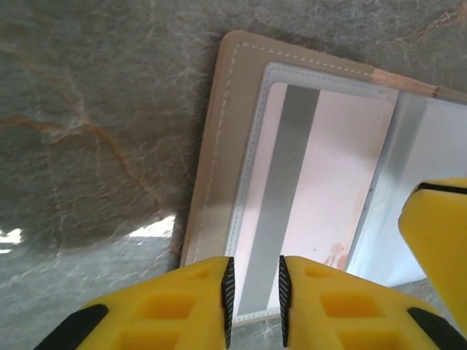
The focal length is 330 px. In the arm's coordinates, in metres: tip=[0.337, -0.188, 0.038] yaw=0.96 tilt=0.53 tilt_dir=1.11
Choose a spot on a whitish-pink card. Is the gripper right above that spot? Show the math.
Whitish-pink card: pixel (340, 173)
Going straight down, the gripper lands at: (226, 234)
Gap right in the image ≈ 0.047 m
Gap up in the image ≈ 0.011 m
Image right, in the arm's axes = (cos(yaw), sin(yaw)) = (cos(0.96), sin(0.96)) = (0.574, 0.819)
Image up, in the arm's axes = (-sin(yaw), cos(yaw)) = (-0.819, 0.574)
Move = gap right × image right + gap up × image up = 0.047 × (0.574, 0.819) + 0.011 × (-0.819, 0.574) = (0.018, 0.045) m
Target = tip + move = (0.337, -0.188) + (0.018, 0.045) = (0.355, -0.143) m
Distance to move = √(0.018² + 0.045²) = 0.048 m
Lined up (within 0.02 m)? 0.048 ≥ 0.02, so no
